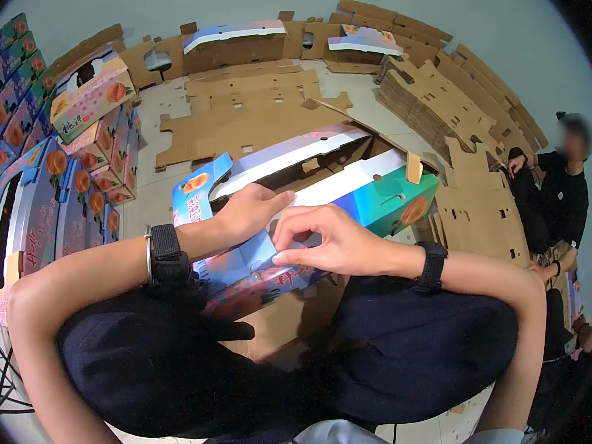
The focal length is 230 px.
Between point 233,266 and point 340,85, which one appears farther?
point 340,85

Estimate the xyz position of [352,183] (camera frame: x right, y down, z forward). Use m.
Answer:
(0.080, -0.054, 0.310)

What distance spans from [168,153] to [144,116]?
1.066 feet

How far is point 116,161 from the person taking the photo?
484mm

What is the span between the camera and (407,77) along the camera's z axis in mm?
885

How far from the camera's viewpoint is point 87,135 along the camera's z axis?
354mm

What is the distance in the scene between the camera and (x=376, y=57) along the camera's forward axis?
1.064m

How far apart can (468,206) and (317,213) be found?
30.91 inches

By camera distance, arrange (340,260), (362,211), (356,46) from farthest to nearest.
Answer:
(356,46)
(362,211)
(340,260)

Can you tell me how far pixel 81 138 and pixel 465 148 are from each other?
4.435 feet

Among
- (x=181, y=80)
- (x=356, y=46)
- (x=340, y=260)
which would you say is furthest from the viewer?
(x=356, y=46)

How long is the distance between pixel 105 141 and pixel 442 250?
731mm

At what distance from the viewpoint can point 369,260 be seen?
8.39 inches

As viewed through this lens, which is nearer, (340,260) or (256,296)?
(340,260)

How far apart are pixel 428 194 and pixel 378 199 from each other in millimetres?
109

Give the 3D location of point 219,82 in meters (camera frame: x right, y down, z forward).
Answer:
(-0.340, -0.645, 0.857)

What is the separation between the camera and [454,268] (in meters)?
0.191

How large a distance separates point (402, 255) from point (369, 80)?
3.997 ft

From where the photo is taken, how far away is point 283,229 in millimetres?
231

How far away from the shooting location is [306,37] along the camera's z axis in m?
0.930

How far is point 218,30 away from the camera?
2.258 ft

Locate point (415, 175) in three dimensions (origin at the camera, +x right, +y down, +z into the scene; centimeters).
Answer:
(15.3, -5.7, 25.5)
